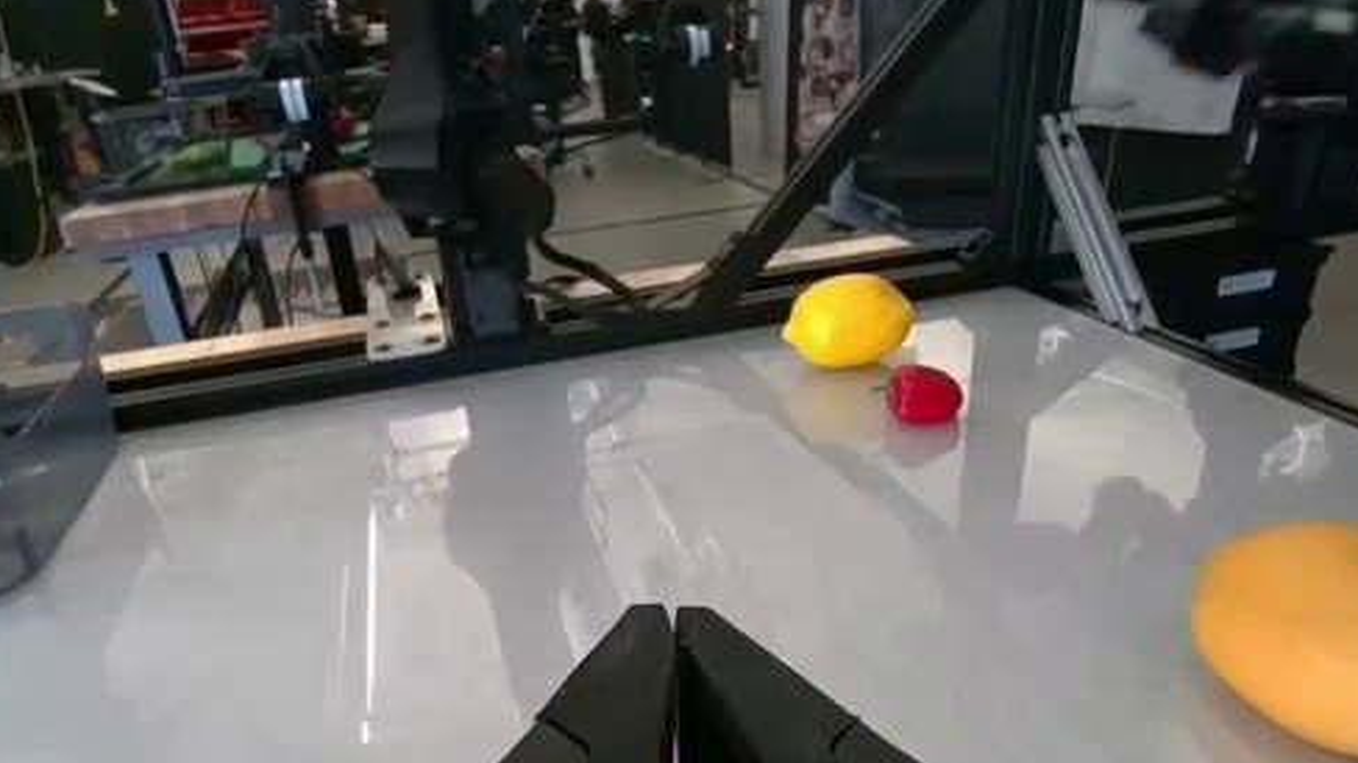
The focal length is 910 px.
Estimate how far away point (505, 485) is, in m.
0.423
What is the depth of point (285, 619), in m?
0.345
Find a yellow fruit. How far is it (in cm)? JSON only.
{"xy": [1334, 622], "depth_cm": 21.9}
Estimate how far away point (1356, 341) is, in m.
2.123
